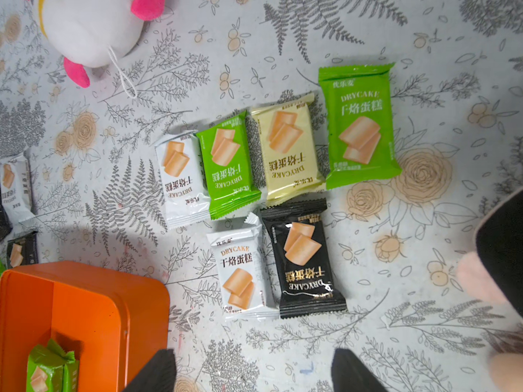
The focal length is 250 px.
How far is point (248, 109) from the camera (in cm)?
23.1
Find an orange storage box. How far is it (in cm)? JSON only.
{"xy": [100, 309], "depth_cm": 29.4}
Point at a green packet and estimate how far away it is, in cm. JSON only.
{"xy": [356, 86], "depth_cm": 18.3}
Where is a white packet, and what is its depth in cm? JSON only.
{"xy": [186, 196], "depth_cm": 23.9}
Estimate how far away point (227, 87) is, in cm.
24.0
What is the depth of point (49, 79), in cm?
33.4
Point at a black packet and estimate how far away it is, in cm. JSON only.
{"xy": [309, 294], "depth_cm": 19.7}
